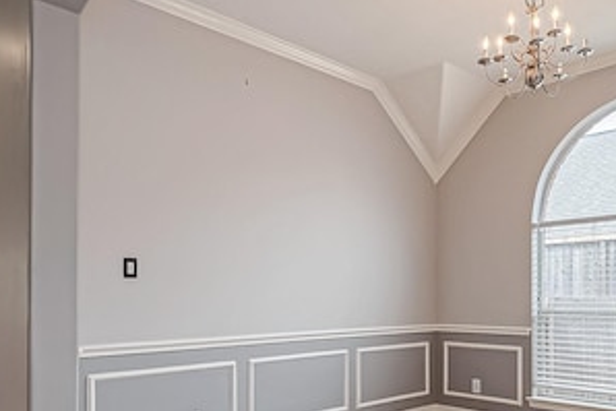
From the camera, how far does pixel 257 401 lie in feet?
13.4

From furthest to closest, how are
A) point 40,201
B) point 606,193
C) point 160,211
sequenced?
point 606,193 > point 160,211 > point 40,201

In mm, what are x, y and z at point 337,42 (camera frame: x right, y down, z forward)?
(236, -1190, 4489)

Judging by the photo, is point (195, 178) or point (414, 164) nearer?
point (195, 178)

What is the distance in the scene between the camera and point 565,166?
15.8ft

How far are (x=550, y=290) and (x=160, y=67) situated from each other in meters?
3.46

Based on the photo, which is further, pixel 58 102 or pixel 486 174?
pixel 486 174

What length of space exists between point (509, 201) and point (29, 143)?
12.1ft

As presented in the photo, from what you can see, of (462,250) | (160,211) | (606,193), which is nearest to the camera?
(160,211)

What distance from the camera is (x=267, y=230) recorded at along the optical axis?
4.31 meters

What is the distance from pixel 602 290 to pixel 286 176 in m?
2.63

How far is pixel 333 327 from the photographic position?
4665 millimetres

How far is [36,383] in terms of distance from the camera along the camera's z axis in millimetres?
2958

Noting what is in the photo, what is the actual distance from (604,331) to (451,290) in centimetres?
139

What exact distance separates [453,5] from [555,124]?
60.9 inches

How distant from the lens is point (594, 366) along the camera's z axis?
14.5ft

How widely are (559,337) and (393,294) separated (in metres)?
1.42

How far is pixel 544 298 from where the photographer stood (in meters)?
4.79

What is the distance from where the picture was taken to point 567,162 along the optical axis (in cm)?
481

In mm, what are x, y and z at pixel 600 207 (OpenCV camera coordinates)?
(2329, 26, 4569)

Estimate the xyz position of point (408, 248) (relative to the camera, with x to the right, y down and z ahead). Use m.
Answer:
(0.93, 0.41, 5.32)

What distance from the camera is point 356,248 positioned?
4912 millimetres

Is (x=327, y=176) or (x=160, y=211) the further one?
(x=327, y=176)
